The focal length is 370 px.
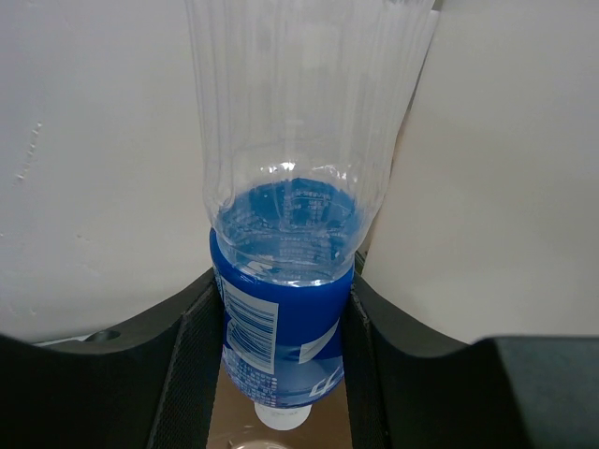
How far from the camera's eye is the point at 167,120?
1.494ft

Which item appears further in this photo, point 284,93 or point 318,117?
point 318,117

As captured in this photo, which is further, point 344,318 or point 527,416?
point 344,318

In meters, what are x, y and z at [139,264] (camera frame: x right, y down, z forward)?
(-0.250, 0.053, 0.570)

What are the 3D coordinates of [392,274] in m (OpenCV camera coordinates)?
(0.164, 0.078, 0.646)

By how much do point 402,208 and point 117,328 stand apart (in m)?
0.560

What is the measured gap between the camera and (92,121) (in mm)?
427

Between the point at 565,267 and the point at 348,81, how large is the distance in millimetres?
342

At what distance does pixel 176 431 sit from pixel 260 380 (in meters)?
0.040

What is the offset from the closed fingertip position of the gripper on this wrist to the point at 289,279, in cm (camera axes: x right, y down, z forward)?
(0.4, -0.3, -5.1)

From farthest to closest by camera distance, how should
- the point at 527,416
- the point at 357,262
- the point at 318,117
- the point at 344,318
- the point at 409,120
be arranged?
the point at 357,262, the point at 409,120, the point at 318,117, the point at 344,318, the point at 527,416

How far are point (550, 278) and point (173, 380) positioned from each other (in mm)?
420

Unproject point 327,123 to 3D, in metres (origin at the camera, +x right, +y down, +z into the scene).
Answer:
(0.039, -0.154, 0.528)

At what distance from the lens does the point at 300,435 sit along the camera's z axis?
37.5 centimetres

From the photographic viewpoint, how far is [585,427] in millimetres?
30

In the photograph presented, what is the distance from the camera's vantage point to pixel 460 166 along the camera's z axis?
1.571 ft

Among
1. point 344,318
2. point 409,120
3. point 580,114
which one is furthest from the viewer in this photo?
point 409,120

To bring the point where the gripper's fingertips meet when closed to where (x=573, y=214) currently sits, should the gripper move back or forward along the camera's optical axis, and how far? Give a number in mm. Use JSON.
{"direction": "forward", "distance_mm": 206}

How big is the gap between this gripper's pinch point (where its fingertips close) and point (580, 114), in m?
0.356

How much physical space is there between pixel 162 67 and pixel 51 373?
0.444 meters

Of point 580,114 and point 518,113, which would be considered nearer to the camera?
point 580,114

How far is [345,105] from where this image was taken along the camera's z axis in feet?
1.708

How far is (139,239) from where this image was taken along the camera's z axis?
54.5 centimetres

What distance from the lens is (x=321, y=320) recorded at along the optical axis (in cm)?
10.7

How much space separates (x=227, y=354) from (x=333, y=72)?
1.451ft

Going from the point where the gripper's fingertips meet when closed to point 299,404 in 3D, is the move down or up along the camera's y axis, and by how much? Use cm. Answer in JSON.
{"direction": "down", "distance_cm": 4.4}

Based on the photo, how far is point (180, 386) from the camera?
0.283ft
